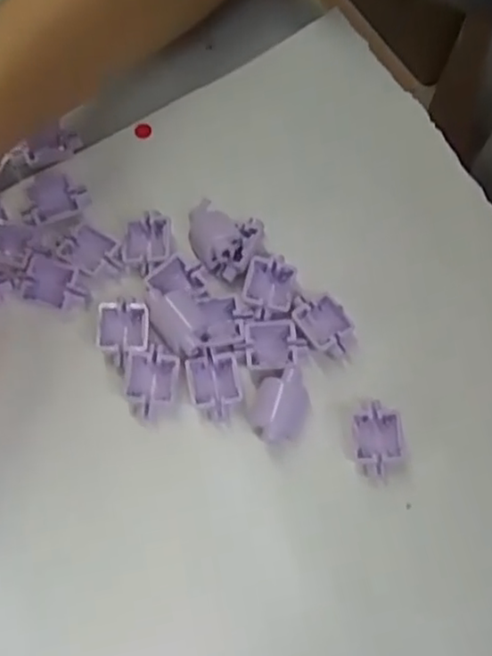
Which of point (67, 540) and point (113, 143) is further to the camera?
point (113, 143)

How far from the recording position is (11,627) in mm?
240

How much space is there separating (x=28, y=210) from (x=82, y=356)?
66 millimetres

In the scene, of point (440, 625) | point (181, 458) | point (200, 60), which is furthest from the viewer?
point (200, 60)

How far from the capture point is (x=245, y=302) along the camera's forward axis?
0.26 meters

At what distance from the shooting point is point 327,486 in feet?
0.89

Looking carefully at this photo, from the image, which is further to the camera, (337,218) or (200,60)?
(200,60)

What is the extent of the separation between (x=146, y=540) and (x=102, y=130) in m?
0.18

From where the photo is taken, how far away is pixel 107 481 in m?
0.27

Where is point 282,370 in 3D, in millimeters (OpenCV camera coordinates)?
(14, 17, 250)

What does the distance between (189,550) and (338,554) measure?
6.2cm

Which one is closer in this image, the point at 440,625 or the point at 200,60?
the point at 440,625

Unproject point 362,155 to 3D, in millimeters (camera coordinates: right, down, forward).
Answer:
(52, -77, 289)

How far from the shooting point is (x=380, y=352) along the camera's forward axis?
26.1 centimetres

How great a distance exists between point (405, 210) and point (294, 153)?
0.06 metres

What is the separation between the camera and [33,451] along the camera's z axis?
261mm

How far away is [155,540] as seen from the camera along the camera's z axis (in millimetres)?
263

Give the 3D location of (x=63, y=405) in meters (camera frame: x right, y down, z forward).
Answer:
(-0.075, 0.032, 0.266)

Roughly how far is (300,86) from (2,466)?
21.1 cm

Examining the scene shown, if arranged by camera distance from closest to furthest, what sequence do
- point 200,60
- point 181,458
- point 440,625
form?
point 440,625
point 181,458
point 200,60

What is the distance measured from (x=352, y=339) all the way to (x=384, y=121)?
4.10 inches

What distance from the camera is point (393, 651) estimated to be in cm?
24.1

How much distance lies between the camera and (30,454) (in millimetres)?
261
